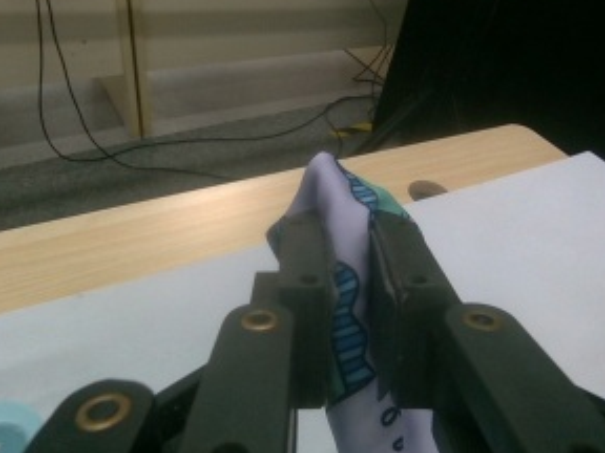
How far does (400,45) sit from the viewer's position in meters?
1.366

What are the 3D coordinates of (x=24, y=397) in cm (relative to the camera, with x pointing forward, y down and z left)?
(26.4, 10.0, 16.2)

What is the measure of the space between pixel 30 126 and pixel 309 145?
0.941 m

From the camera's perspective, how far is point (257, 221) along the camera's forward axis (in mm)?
426

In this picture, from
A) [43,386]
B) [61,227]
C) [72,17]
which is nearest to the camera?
[43,386]

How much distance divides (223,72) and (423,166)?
1.592 m

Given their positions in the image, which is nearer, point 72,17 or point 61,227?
point 61,227

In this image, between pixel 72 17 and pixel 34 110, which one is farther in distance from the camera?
pixel 34 110

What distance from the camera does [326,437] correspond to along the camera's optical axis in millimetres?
275

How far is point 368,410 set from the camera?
3.65 inches

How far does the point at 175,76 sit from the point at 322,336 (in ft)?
6.347

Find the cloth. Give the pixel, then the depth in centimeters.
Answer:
[349, 315], 9.7 centimeters

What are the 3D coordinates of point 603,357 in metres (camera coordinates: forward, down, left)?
(0.346, 0.100, -0.229)

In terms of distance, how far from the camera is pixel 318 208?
0.407 ft

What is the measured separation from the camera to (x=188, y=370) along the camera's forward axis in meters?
0.291

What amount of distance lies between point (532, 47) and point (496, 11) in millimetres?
150

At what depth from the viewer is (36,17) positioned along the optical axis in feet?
3.660

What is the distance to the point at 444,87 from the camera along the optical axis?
1474 millimetres
